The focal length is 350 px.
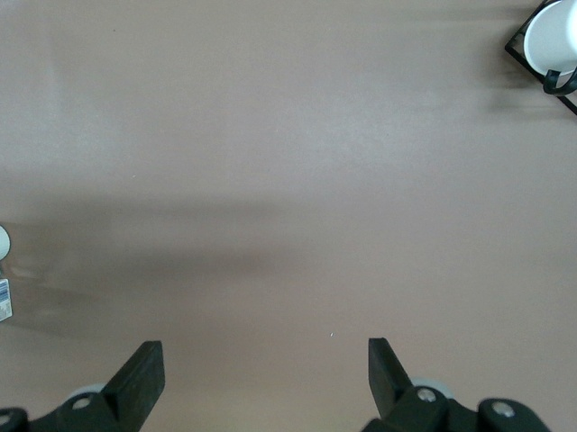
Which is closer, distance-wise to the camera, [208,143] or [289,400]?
[208,143]

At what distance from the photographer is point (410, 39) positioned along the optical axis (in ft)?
1.766

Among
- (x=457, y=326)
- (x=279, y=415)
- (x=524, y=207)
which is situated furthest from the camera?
(x=279, y=415)

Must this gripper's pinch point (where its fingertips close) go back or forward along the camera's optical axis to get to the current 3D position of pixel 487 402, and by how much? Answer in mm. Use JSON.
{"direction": "back", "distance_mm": 64}

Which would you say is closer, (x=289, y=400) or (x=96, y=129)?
(x=96, y=129)

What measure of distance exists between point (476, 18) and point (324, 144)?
29.9 centimetres

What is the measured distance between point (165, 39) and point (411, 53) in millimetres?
389

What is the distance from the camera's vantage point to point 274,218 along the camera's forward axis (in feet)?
1.953

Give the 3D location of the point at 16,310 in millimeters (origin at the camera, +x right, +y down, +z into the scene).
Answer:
(-508, 174, 641)

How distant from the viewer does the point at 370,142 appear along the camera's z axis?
0.568 metres

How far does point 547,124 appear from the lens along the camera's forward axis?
553 millimetres

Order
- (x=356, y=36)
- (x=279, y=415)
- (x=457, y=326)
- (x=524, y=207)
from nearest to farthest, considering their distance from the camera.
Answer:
(x=356, y=36)
(x=524, y=207)
(x=457, y=326)
(x=279, y=415)

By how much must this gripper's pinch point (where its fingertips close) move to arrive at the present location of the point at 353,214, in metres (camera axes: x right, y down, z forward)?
(0.117, -0.064, 0.426)

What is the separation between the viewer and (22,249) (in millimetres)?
620

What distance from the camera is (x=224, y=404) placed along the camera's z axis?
0.662 metres

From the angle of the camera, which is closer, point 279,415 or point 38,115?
point 38,115

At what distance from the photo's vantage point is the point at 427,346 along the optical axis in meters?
0.627

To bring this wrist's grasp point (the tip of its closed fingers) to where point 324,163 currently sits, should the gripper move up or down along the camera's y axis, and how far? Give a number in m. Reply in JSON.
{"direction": "up", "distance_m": 0.149}

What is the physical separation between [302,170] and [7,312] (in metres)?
0.588

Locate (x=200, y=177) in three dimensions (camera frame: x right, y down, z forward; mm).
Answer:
(-152, -67, 588)

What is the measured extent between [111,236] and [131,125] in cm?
19.6

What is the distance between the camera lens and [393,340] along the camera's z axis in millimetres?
627

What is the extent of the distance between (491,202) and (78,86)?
709mm

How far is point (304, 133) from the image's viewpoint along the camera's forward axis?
0.569 m

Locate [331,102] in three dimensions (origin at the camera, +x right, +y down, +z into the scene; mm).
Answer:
(65, -185, 559)

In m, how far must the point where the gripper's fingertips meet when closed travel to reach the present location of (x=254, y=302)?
0.472

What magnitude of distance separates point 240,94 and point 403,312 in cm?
46.7
